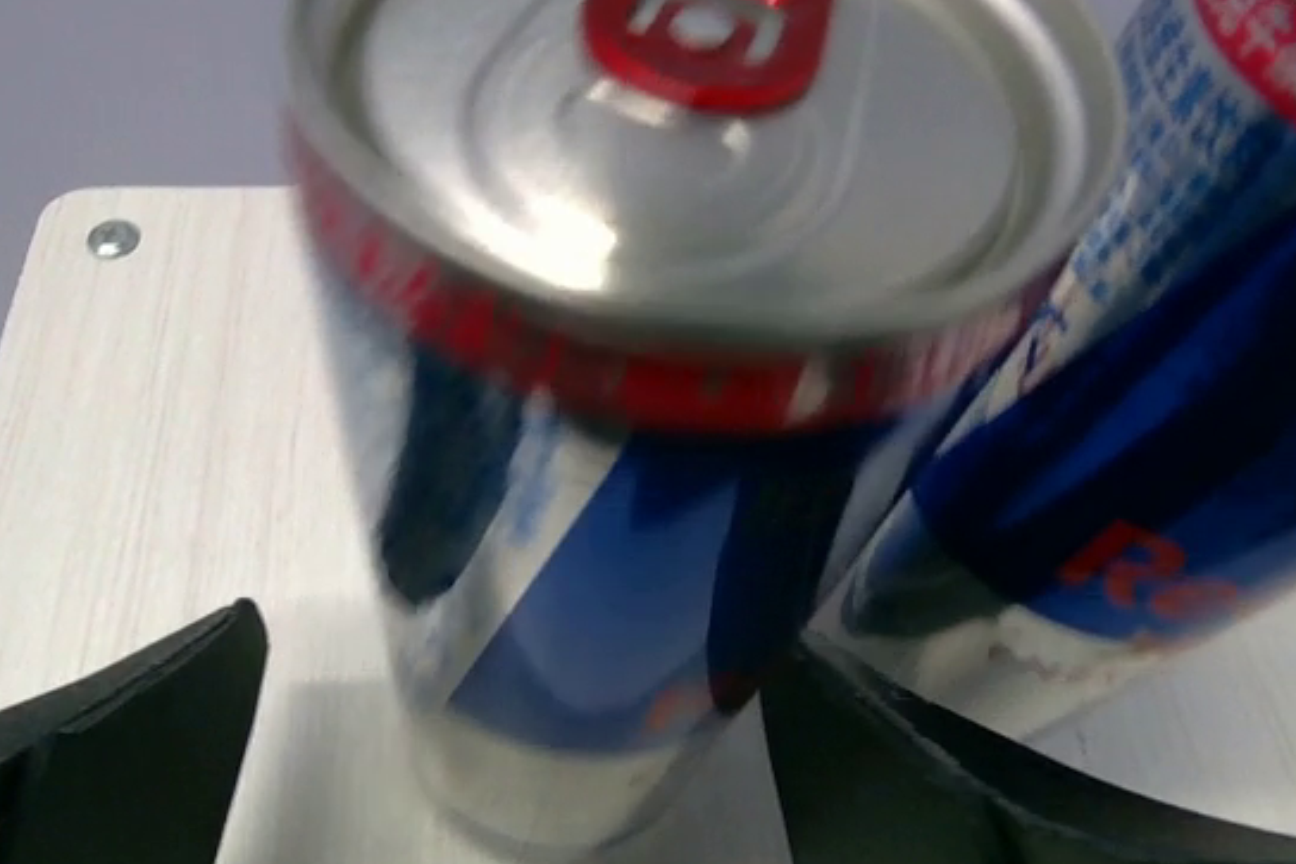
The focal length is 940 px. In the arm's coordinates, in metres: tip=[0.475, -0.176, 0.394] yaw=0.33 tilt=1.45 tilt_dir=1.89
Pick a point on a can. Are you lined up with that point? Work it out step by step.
Can: at (1113, 505)
Where the gripper would land if lowered straight down: (501, 700)
Offset right in the image ≈ 0.061 m
Offset up in the image ≈ -0.011 m (measured parallel to the ground, though from here the point appears above the landing spot)
Image right, in the arm's axes = (cos(yaw), sin(yaw)) = (cos(0.33), sin(0.33)) = (0.946, 0.324)
Image up, in the arm's axes = (-sin(yaw), cos(yaw)) = (-0.324, 0.946)
Move = offset right × image right + offset up × image up = 0.061 × (0.946, 0.324) + (-0.011) × (-0.324, 0.946) = (0.061, 0.009) m
Target = tip + move = (0.475, -0.176) + (0.061, 0.009) = (0.536, -0.167) m
Distance to move = √(0.061² + 0.009²) = 0.062 m
Lined up (within 0.02 m)? 0.062 ≥ 0.02, so no
